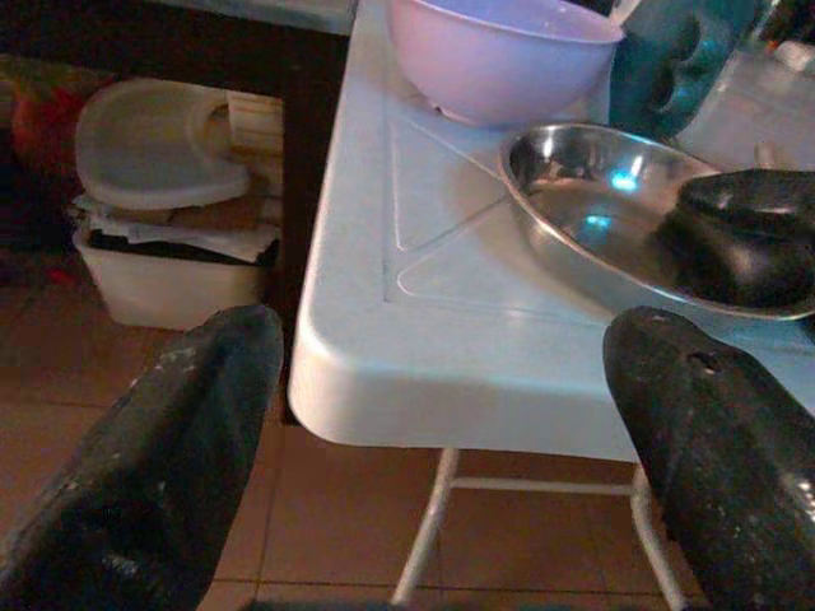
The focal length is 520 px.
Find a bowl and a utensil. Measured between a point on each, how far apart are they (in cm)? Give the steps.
Bowl: at (507, 63), depth ~ 26.1 cm
Utensil: at (592, 187), depth ~ 27.3 cm
Difference across the image ~ 7.7 cm
Depth difference = 27.3 - 26.1 = 1.2 cm
Straight-line distance = sqrt(difference across the image**2 + depth difference**2) = sqrt(7.7**2 + 1.2**2) = 7.8 cm
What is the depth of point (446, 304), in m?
0.188
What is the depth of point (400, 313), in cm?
18.0
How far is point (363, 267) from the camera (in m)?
0.197
